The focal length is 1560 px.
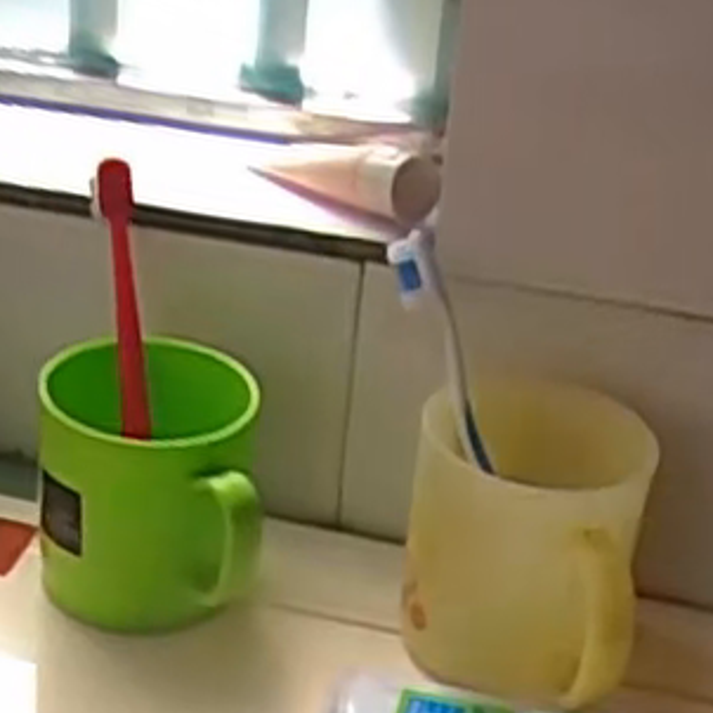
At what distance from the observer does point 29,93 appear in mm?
748

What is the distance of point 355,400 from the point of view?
2.215ft

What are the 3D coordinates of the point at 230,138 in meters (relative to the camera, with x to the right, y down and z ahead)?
(-0.058, -0.100, 0.721)

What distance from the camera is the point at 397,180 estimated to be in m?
0.641

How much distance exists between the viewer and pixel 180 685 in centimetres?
63.2

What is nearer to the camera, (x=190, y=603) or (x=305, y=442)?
(x=190, y=603)

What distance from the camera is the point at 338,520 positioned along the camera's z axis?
70.1 centimetres

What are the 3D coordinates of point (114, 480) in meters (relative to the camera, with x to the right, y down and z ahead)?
(-0.090, 0.046, 0.576)

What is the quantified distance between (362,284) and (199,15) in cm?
16.9

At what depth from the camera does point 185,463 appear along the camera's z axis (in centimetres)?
57.5

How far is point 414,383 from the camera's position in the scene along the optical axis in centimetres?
66.3

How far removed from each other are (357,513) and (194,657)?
0.107 m

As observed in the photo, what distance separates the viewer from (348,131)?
73.9 cm

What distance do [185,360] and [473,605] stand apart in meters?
0.152

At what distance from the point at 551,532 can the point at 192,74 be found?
30.3 centimetres

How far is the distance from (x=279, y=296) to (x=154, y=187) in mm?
104

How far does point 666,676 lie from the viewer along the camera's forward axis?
2.062 ft

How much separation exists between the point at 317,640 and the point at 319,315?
5.36 inches

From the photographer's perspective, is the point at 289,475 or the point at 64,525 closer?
the point at 64,525

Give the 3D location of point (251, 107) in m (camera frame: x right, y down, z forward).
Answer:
(-0.049, -0.116, 0.737)
